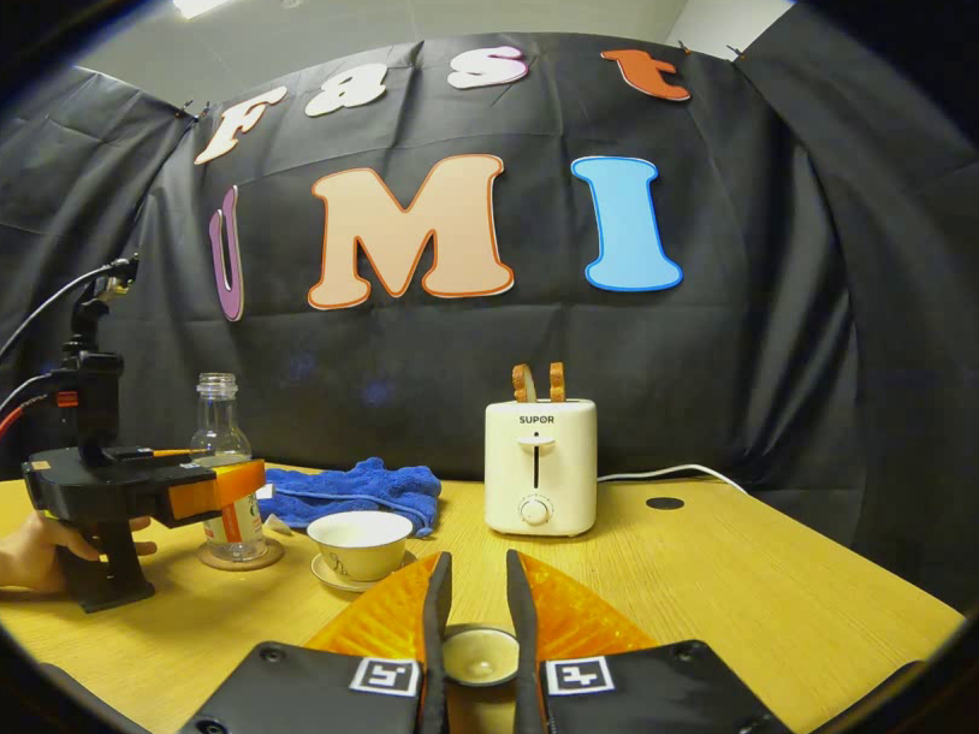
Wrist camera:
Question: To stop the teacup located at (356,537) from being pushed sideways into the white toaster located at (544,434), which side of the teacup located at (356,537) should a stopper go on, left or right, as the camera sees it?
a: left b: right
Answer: b: right

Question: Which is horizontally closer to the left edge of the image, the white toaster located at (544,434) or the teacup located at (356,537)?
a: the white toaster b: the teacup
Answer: b: the teacup

